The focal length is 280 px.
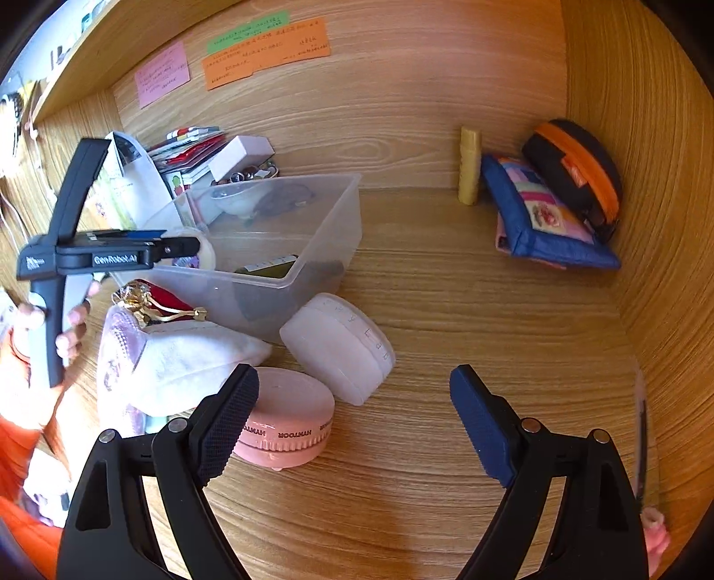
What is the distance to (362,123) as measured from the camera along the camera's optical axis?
32.1 centimetres

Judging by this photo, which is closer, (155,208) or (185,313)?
(185,313)

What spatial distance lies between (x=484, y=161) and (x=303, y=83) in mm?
262

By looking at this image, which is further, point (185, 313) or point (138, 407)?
point (185, 313)

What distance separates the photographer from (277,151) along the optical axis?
371 mm

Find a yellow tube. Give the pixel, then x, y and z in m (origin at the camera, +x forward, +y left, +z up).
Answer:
[471, 165], at (0.280, -0.141, 0.156)

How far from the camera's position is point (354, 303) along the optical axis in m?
0.229

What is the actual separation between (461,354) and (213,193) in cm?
33.8

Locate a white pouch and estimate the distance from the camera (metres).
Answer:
(188, 362), 0.146 metres

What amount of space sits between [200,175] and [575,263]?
0.461m

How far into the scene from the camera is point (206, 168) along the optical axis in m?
0.333

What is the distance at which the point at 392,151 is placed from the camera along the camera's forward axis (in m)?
0.342

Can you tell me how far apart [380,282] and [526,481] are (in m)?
0.206

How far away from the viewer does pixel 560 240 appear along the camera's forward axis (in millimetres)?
179

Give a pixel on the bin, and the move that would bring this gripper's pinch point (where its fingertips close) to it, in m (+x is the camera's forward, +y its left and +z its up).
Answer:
[313, 263], offset (0.044, 0.026, 0.057)

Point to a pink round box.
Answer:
(286, 424)

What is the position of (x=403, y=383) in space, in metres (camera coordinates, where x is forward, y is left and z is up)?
(0.172, -0.033, -0.056)

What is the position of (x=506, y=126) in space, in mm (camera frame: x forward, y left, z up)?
(270, -202, 223)

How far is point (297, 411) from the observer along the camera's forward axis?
119 millimetres

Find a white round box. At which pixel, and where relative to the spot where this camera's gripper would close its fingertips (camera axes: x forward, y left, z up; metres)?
[339, 344], offset (0.002, 0.007, 0.014)

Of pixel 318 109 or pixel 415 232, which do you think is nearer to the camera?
pixel 415 232

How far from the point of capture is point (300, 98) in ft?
1.009
